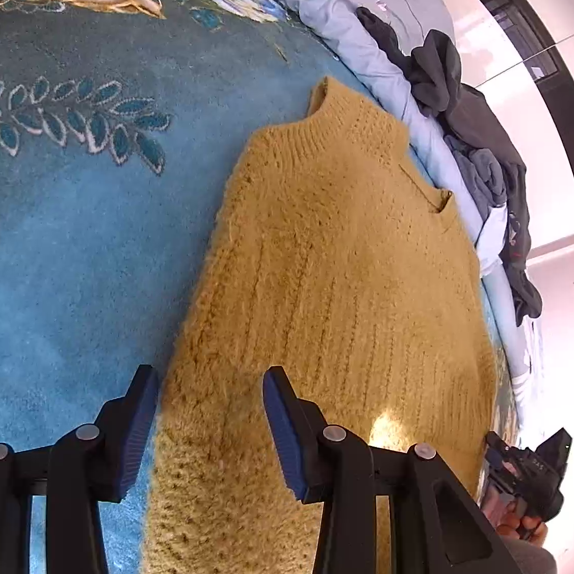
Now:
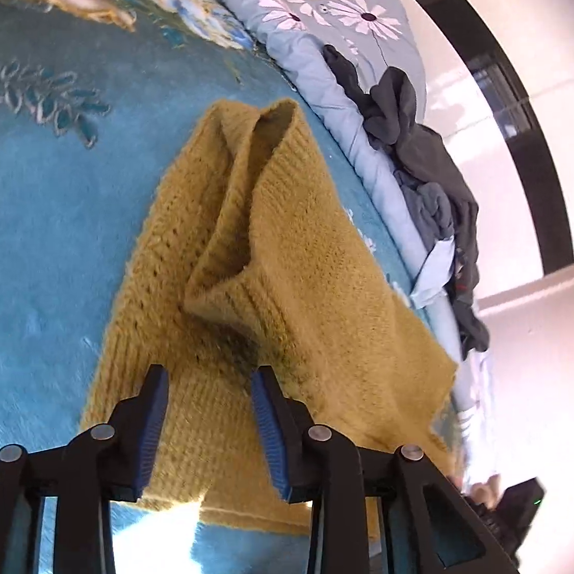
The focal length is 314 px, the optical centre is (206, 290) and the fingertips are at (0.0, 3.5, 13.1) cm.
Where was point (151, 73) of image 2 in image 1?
[198, 66]
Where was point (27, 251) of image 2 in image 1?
[120, 315]
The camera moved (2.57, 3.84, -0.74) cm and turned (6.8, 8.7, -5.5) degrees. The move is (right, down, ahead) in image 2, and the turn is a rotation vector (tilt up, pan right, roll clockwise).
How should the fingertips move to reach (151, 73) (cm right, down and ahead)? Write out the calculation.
Same point in image 1: (198, 66)
Lens distortion: too large to triangulate
Depth by eye ≈ 21.8 cm
Right of the camera ≈ -4.7 cm
Down from the camera ≈ -18.6 cm
From the fingertips = (right, down, depth) − fingertips = (-4.7, -18.6, 21.8) − (0.0, 3.5, 13.1) = (-4.7, -22.1, 8.7) cm
Would the fingertips close on that exact spot? no
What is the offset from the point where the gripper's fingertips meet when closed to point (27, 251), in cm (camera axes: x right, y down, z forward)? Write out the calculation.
Same point in image 1: (120, 315)
Lens distortion: large, but it mostly cancels out here
Corrected for the turn = (120, 315) rotated by (-6.8, -8.7, 5.5) degrees = (60, 344)
Parallax in y = 344 − 251 = 93 px
Pixels from centre = 344 − 290 = 54 px
Depth = (focal length × move down − pixels from centre × move ahead) ÷ parallax = (314 × 3.84 − 54 × (-0.74)) ÷ 93 = (1205.76 − (-39.96)) ÷ 93 = 1245.72 ÷ 93 = 13.4 cm
Right of the camera ≈ -8.7 cm
Down from the camera ≈ -1.9 cm
From the fingertips = (right, down, depth) − fingertips = (-8.7, -1.9, 13.4) − (0.0, 3.5, 13.1) = (-8.7, -5.4, 0.3) cm
Would the fingertips close on that exact spot? no
